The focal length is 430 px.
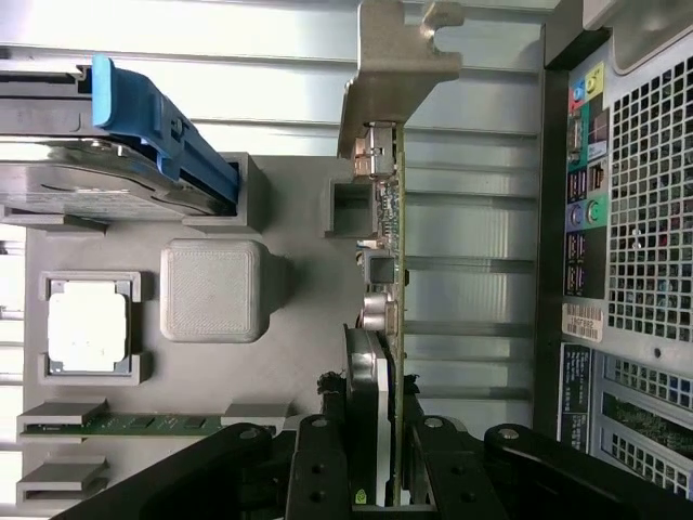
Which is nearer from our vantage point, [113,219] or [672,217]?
[672,217]

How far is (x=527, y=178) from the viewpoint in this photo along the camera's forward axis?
10.48 inches

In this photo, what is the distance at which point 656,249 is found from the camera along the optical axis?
178 mm

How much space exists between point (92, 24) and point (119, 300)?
0.174 m

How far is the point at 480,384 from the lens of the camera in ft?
0.874

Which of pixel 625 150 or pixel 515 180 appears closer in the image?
pixel 625 150

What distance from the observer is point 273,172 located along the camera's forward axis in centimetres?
25.9

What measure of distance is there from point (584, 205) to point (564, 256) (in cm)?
3.2

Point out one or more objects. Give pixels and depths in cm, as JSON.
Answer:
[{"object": "memory stick", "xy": [152, 425], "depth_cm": 23.8}, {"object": "square CPU", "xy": [89, 328], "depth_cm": 23.8}, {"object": "gpu", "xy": [396, 249], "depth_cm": 13.3}, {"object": "blue clip", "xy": [162, 119], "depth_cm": 11.9}]

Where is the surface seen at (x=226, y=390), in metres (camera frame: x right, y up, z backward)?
(-0.071, -0.075, -0.256)

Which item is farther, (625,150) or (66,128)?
(625,150)

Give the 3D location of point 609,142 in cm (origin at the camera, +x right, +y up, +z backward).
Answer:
(13.3, 6.2, -21.2)

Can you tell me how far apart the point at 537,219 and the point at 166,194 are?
0.667 ft

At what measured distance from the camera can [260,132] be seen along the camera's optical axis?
263 mm

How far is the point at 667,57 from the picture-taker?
0.580 feet

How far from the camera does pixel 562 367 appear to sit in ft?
0.817

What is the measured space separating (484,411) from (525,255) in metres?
0.101

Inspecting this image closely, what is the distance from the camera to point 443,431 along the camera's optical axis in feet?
0.347
